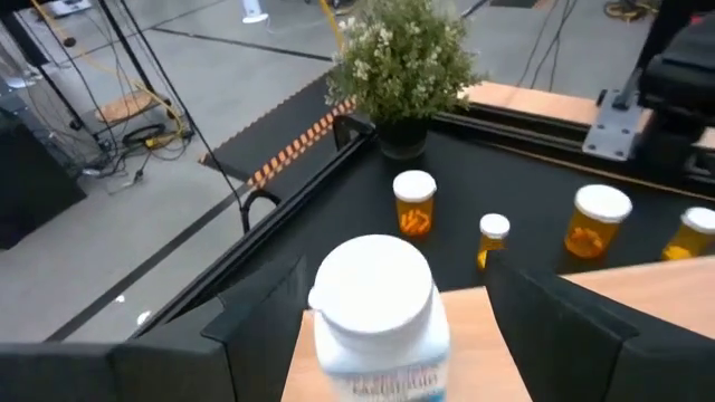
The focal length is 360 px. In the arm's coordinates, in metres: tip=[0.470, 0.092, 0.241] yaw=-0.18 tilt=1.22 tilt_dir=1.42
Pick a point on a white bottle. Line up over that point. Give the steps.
White bottle: at (373, 299)
Spot straight below the gripper: (394, 285)
Offset right in the image ≈ -0.006 m
Offset up in the image ≈ -0.004 m
Image right, in the arm's axes = (cos(yaw), sin(yaw)) = (cos(-0.18), sin(-0.18)) = (0.984, -0.179)
Image up, in the arm's axes = (-sin(yaw), cos(yaw)) = (0.179, 0.984)
Move = offset right × image right + offset up × image up = -0.006 × (0.984, -0.179) + (-0.004) × (0.179, 0.984) = (-0.007, -0.003) m
Target = tip + move = (0.470, 0.092) + (-0.007, -0.003) = (0.463, 0.089) m
Distance to move = √((-0.007)² + (-0.003)²) = 0.008 m
Lined up already (within 0.02 m)? 0.008 < 0.02, so yes
